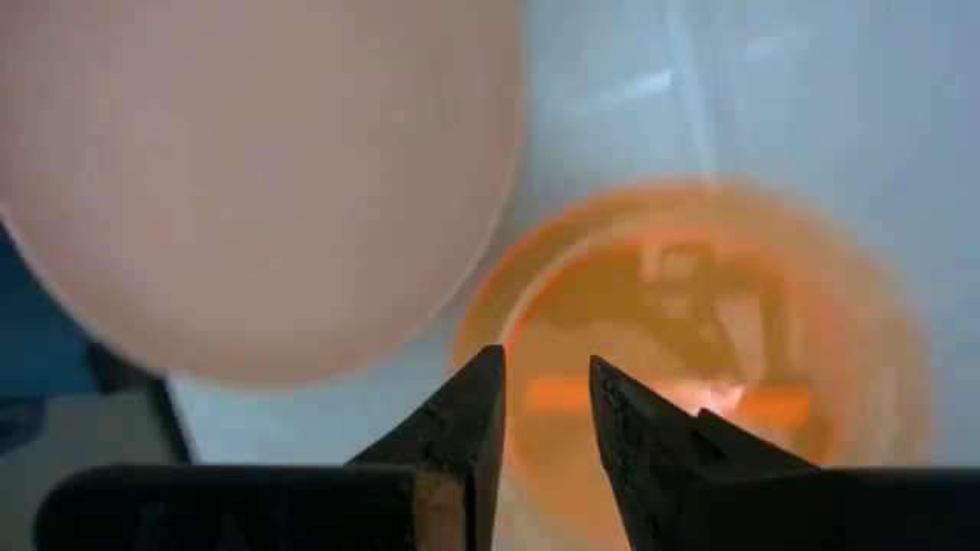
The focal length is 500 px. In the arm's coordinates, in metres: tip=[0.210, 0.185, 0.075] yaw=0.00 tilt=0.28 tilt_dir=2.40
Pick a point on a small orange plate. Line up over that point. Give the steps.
Small orange plate: at (720, 337)
Going straight down, the gripper lands at: (562, 296)
Offset right in the picture ≈ 0.055 m
Offset up in the picture ≈ -0.012 m
Picture right, in the arm's axes = (cos(yaw), sin(yaw)) = (cos(0.00), sin(0.00)) = (1.000, 0.000)
Picture up, in the arm's axes = (-sin(yaw), cos(yaw)) = (0.000, 1.000)
Move = offset right * picture right + offset up * picture up = 0.055 * (1.000, 0.000) + (-0.012) * (0.000, 1.000) = (0.055, -0.012) m
Target = tip + move = (0.210, 0.185) + (0.055, -0.012) = (0.265, 0.173) m
Length of the move = sqrt(0.055^2 + (-0.012)^2) = 0.056 m
Lined up before moving (within 0.02 m)? 0.056 >= 0.02, so no
